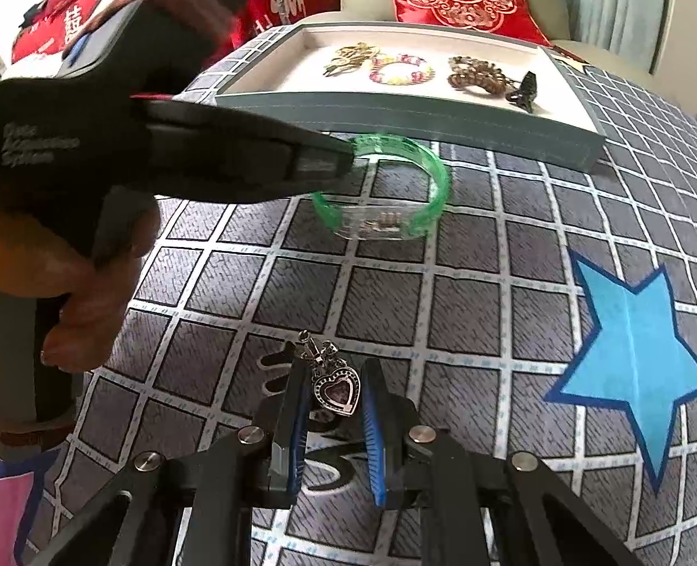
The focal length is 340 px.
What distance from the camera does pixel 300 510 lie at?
105mm

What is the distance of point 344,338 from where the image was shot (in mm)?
143

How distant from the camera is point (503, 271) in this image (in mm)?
156

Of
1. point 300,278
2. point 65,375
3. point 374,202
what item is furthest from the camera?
point 374,202

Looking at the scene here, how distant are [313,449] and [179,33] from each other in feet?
0.450

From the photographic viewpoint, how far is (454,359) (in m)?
0.134

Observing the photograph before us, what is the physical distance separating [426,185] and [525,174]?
0.238ft

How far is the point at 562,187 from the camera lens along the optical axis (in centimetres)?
18.7

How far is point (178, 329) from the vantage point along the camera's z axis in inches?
5.94

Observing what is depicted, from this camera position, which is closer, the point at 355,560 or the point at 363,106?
the point at 355,560

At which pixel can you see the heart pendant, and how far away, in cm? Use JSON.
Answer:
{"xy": [336, 391], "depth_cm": 12.5}

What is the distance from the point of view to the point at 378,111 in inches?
8.06

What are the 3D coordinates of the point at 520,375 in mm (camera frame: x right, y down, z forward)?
(73, 39, 128)

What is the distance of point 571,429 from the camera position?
0.366ft

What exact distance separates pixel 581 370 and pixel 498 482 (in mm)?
95

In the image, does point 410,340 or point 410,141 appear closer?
point 410,340

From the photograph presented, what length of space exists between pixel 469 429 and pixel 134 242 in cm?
12.8

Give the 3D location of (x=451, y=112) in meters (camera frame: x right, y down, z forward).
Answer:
(0.067, -0.109, 0.191)
